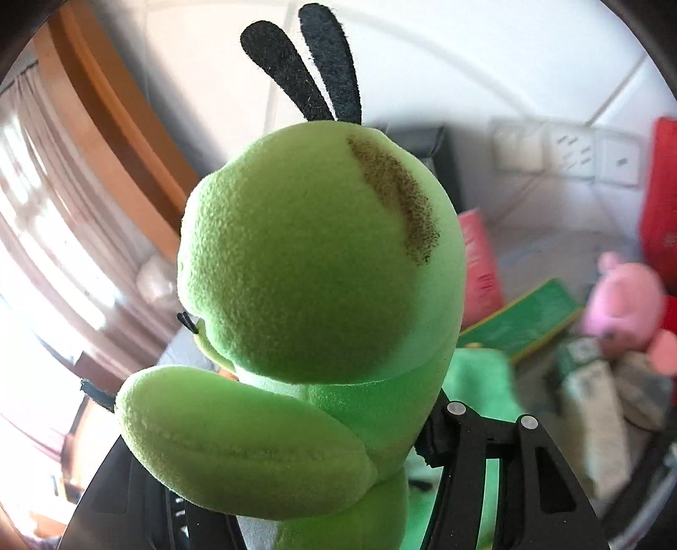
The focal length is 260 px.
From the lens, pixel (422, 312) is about 6 cm away.
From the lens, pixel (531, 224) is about 31 cm away.
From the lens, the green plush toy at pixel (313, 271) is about 6 cm away.
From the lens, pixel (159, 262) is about 111 cm away.
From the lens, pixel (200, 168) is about 59 cm away.
